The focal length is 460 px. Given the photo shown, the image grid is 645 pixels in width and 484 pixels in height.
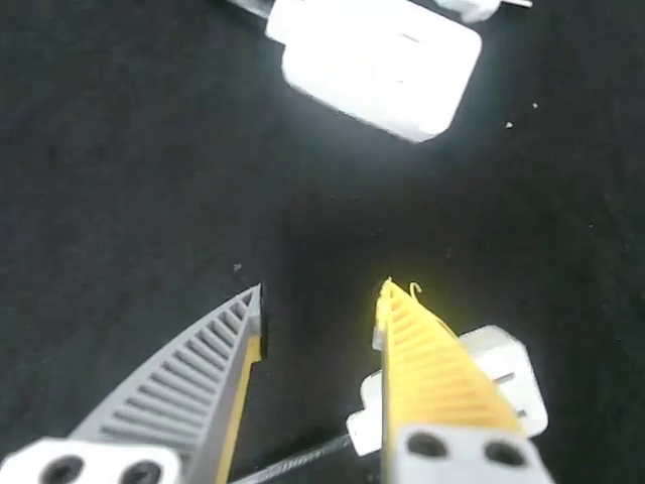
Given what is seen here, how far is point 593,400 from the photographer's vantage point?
15.2 cm

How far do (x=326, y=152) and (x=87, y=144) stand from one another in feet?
0.228

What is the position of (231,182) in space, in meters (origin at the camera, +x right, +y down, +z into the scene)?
(-0.024, -0.017, 0.137)

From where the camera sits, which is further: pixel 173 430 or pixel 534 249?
pixel 534 249

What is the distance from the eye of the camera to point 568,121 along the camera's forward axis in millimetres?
144

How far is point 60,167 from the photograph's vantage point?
13.3cm

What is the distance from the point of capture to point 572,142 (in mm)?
145

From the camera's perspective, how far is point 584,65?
0.143 m

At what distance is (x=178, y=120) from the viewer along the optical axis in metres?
0.135

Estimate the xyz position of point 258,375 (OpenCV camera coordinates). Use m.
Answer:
(-0.016, 0.043, 0.142)

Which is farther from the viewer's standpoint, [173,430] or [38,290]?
[38,290]

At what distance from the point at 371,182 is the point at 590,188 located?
70mm

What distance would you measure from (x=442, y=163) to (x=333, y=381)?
0.076 m

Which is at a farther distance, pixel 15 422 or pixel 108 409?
pixel 15 422

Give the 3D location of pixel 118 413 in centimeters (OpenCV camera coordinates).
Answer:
(-3.5, 3.2, 8.4)

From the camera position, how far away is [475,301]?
0.146 meters

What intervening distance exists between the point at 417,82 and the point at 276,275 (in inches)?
2.67

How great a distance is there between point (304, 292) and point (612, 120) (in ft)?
0.364

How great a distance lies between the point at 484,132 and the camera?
0.142 m

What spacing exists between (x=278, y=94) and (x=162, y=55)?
3.5 centimetres

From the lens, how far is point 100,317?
0.137 meters
